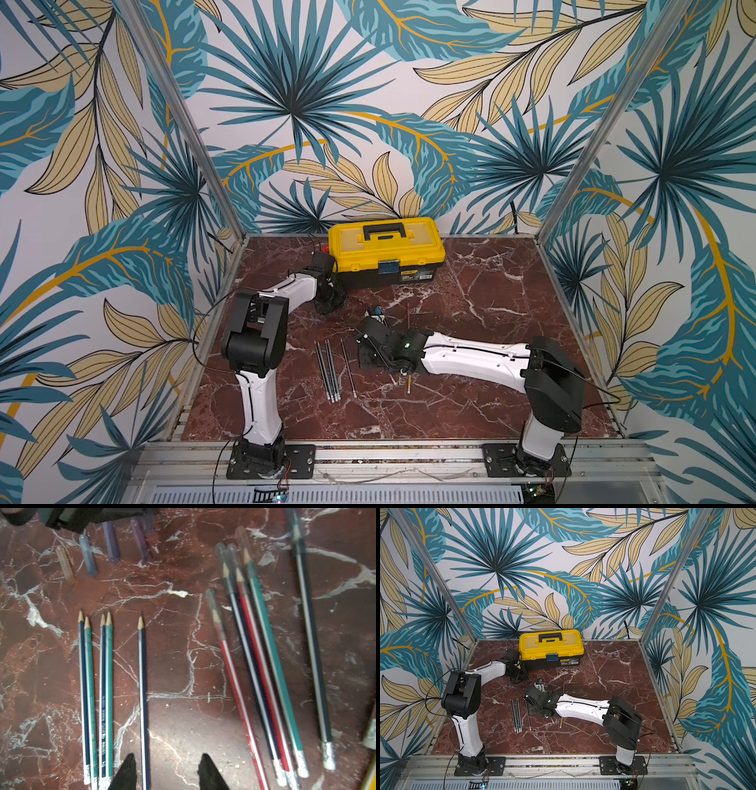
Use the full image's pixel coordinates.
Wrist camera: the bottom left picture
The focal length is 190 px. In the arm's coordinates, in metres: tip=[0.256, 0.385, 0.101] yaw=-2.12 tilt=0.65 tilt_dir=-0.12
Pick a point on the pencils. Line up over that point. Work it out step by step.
Pencils: pixel (105, 694)
Where the gripper would land: (195, 725)
Error right in the picture ≈ -0.096 m
Error up in the picture ≈ 0.025 m
Picture right, in the arm's axes = (cos(yaw), sin(yaw)) = (cos(-2.12), sin(-2.12)) = (-0.522, -0.853)
Picture up, in the arm's axes = (-sin(yaw), cos(yaw)) = (0.853, -0.522)
Move = error right × picture right + error up × picture up = -0.096 × (-0.522, -0.853) + 0.025 × (0.853, -0.522) = (0.071, 0.069) m
New position = tip + move = (0.256, 0.385) + (0.071, 0.069) = (0.327, 0.454) m
Distance to move = √(0.071² + 0.069²) = 0.099 m
Lined up to begin with (within 0.02 m)? 0.099 ≥ 0.02, so no
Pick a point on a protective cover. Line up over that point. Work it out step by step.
Protective cover: pixel (89, 556)
Where the gripper would land: (195, 725)
Error right in the picture ≈ -0.120 m
Error up in the picture ≈ 0.174 m
Picture right, in the arm's axes = (cos(yaw), sin(yaw)) = (cos(-2.12), sin(-2.12)) = (-0.522, -0.853)
Picture up, in the arm's axes = (-sin(yaw), cos(yaw)) = (0.853, -0.522)
Move = error right × picture right + error up × picture up = -0.120 × (-0.522, -0.853) + 0.174 × (0.853, -0.522) = (0.211, 0.012) m
New position = tip + move = (0.256, 0.385) + (0.211, 0.012) = (0.467, 0.397) m
Distance to move = √(0.211² + 0.012²) = 0.211 m
Lined up to begin with (within 0.02 m)? 0.211 ≥ 0.02, so no
